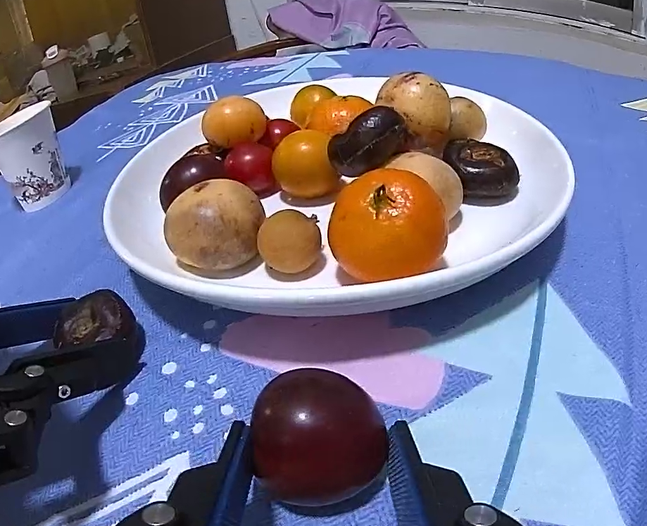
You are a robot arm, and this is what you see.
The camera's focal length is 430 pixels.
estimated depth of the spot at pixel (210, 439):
14.1 cm
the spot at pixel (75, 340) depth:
15.9 cm
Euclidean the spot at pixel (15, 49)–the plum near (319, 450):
206.3 cm
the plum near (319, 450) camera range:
10.4 cm
